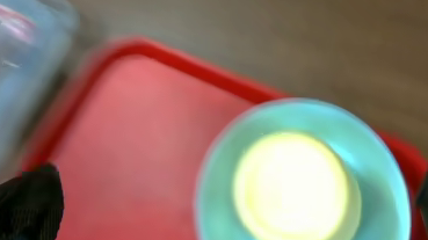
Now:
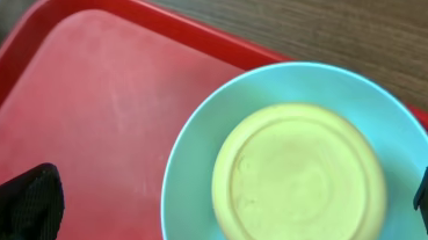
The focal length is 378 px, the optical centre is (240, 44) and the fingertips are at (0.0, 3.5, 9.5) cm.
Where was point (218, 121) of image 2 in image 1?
[237, 144]
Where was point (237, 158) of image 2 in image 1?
[250, 169]
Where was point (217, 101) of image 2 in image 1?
[235, 129]
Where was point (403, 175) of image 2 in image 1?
[375, 189]
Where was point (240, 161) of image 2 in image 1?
[252, 171]
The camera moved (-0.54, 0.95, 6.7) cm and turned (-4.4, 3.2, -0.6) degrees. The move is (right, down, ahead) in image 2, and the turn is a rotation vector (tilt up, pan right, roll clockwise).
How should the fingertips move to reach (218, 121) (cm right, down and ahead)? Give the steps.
Match in image 1: (237, 144)
Lens distortion: small
Without the rotation = (237, 144) rotated by (4.4, -3.2, 0.6) degrees = (215, 114)
Parallax in y = 114 - 121 = -7 px, too small to triangulate
Depth by eye ≈ 17.4 cm
Right of the camera = (x - centre x) × depth / focal length = (218 - 240) × 17.4 / 378 = -1.0 cm
Down from the camera = (y - centre y) × depth / focal length = (121 - 44) × 17.4 / 378 = 3.5 cm
From the fingertips = (right, down, depth) - fingertips = (-1.0, 3.5, 17.4) - (0.0, 3.5, 9.5) = (-1.0, 0.0, 7.9) cm
Would closing now pinch that exact spot? no
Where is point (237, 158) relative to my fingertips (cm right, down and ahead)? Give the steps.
Match in image 1: (250, 169)
Lens distortion: small
Without the rotation = (250, 169) rotated by (4.4, -3.2, 0.6) degrees = (228, 138)
Parallax in y = 138 - 158 = -20 px
Pixels from centre = 138 - 44 = 94 px
Depth = (focal length × move down - pixels from centre × move ahead) / parallax = (378 × 0.95 - 94 × 6.7) / (-20) = (359.1 - 629.8) / (-20) = -270.7 / (-20) = 13.5 cm
Right of the camera = (x - centre x) × depth / focal length = (237 - 240) × 13.5 / 378 = -0.1 cm
Down from the camera = (y - centre y) × depth / focal length = (158 - 44) × 13.5 / 378 = 4.1 cm
From the fingertips = (right, down, depth) - fingertips = (-0.1, 4.1, 13.5) - (0.0, 3.5, 9.5) = (-0.1, 0.6, 4.0) cm
Would closing now pinch that exact spot? no
